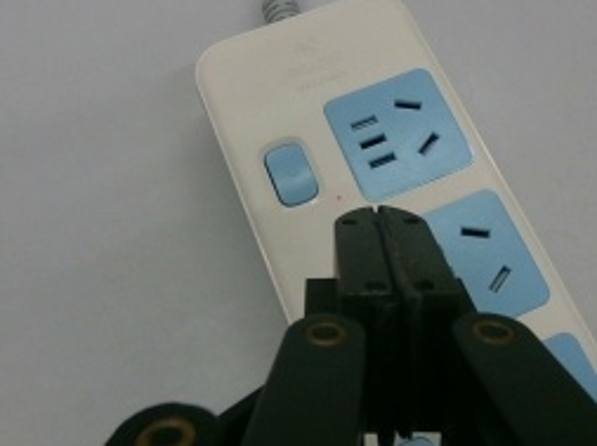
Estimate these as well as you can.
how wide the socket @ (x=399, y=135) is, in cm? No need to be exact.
roughly 3 cm
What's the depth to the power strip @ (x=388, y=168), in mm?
Estimated at 145 mm.
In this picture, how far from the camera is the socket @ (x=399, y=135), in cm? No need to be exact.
It's roughly 15 cm from the lens.
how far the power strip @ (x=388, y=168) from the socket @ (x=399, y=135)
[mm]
About 11 mm apart.
